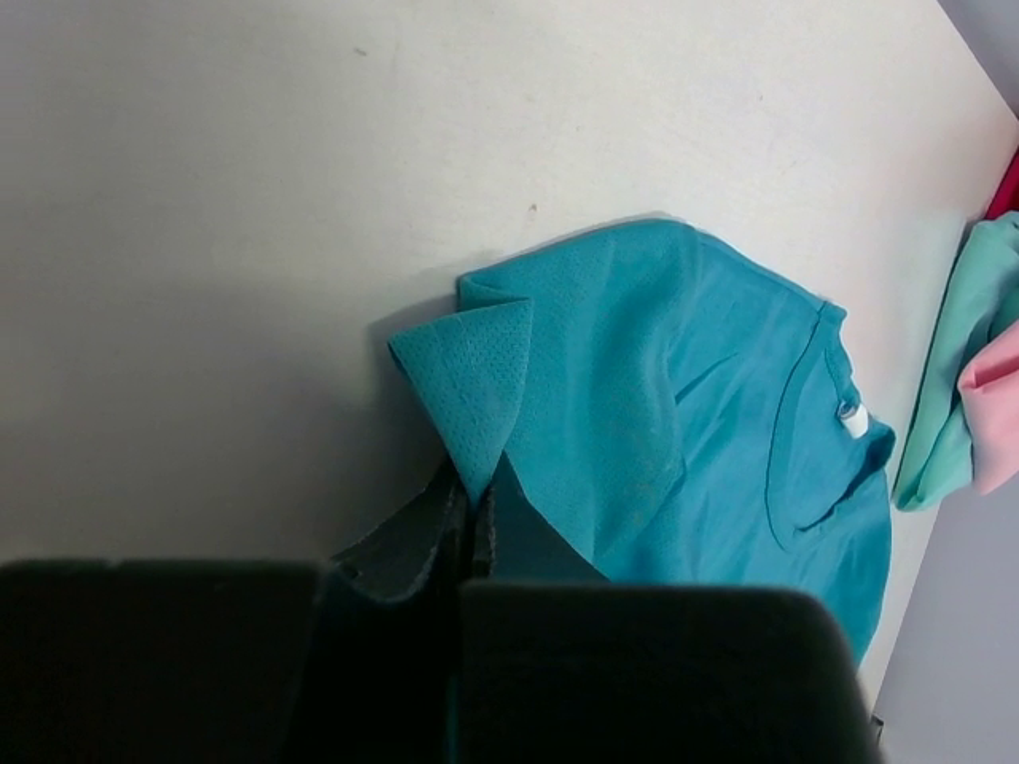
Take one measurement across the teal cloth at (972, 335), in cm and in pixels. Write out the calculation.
Physical size ~ 23.0 cm
Edges: (925, 507), (1007, 213)
Apparent size = sqrt((1007 - 925)**2 + (507 - 213)**2) = 305 px
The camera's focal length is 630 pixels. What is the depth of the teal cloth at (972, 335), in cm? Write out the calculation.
Depth = focal length * physical size / apparent size = 630 * 23.0 / 305 = 47.5 cm
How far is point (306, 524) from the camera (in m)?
0.13
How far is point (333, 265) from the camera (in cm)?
11.8
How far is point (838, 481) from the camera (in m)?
0.35
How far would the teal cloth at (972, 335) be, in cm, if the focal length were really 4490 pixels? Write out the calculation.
Depth = focal length * physical size / apparent size = 4490 * 23.0 / 305 = 338.6 cm
